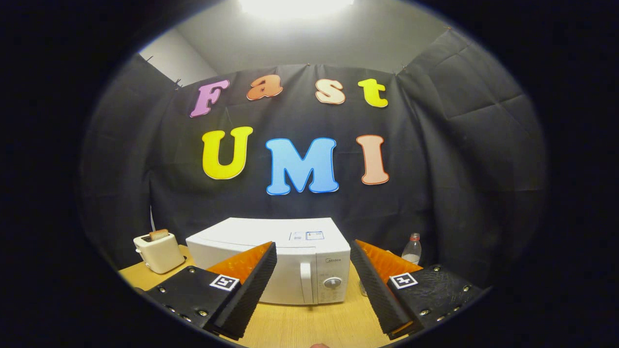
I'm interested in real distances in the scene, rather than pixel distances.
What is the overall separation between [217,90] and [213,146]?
490mm

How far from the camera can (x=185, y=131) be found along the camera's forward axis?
732mm

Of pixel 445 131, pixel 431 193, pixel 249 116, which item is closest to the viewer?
pixel 445 131

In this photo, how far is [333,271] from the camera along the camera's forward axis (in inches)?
10.39

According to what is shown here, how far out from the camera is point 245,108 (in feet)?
2.606

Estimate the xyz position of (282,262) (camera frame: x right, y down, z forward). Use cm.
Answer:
(-5.4, 19.4, 26.1)

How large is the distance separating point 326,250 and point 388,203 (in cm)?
58.0

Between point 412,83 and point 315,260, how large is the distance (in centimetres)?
114.8

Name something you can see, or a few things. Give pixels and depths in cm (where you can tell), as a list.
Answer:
- clear plastic bottle [412,249]
- white microwave [287,273]: 26.1 cm
- wooden table [300,325]
- white toaster [158,253]

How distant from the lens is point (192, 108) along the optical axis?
29.98 inches

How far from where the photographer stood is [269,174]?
746 millimetres

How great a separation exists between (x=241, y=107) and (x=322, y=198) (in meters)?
0.739

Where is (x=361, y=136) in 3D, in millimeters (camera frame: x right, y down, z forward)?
(266, -225, 776)

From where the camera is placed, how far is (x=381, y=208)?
71.8 cm

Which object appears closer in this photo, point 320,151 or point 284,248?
point 284,248

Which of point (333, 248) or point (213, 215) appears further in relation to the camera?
point (213, 215)

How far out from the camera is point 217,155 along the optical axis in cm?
74.0

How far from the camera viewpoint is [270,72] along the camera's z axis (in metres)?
0.843
